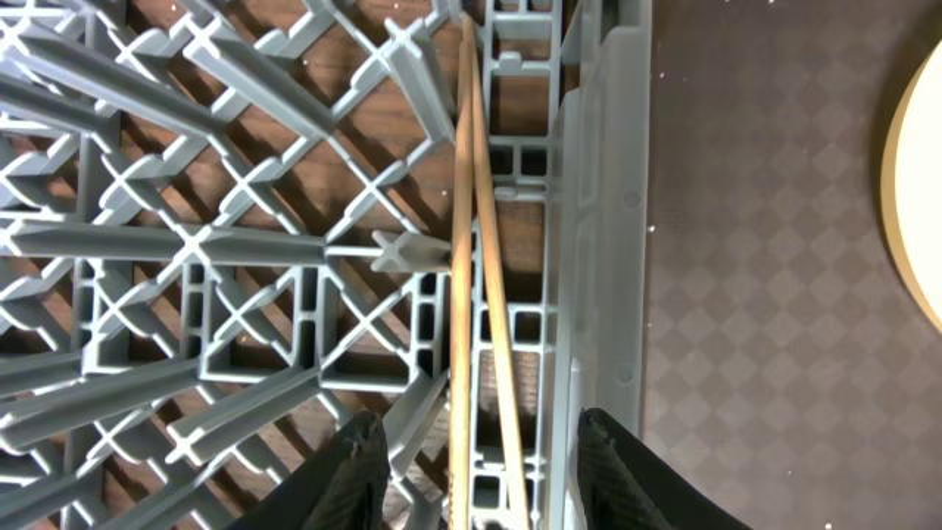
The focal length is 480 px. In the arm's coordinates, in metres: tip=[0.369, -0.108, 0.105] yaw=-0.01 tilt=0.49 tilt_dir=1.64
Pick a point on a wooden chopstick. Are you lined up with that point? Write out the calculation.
Wooden chopstick: pixel (482, 155)
Going straight down, the gripper lands at: (482, 357)
Gap right in the image ≈ -0.001 m
Gap up in the image ≈ 0.080 m
Image right, in the arm's axes = (cos(yaw), sin(yaw)) = (cos(-0.01), sin(-0.01)) = (1.000, -0.010)
Image up, in the arm's axes = (-sin(yaw), cos(yaw)) = (0.010, 1.000)
Move = gap right × image right + gap up × image up = -0.001 × (1.000, -0.010) + 0.080 × (0.010, 1.000) = (0.000, 0.080) m
New position = tip + move = (0.369, -0.108) + (0.000, 0.080) = (0.369, -0.028) m
Distance to move = √(0.000² + 0.080²) = 0.080 m
Lined up (within 0.02 m)? 0.080 ≥ 0.02, so no
